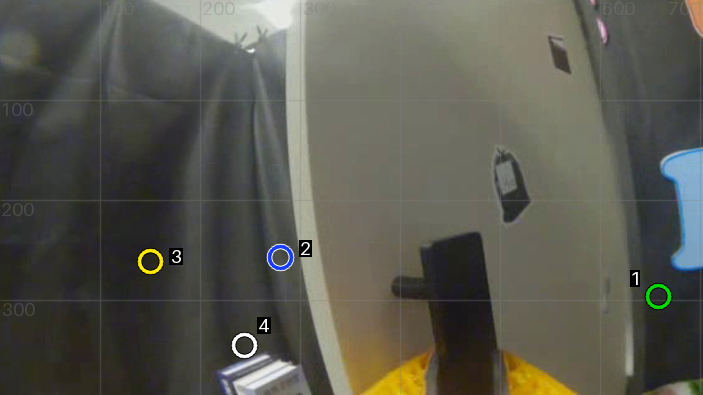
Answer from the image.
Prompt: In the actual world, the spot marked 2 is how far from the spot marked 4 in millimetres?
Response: 292 mm

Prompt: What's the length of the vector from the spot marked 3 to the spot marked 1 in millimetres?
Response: 1092 mm

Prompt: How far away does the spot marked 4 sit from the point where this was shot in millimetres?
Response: 981 mm

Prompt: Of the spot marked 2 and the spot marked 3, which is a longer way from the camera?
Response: The spot marked 2

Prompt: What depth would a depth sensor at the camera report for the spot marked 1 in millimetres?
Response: 611 mm

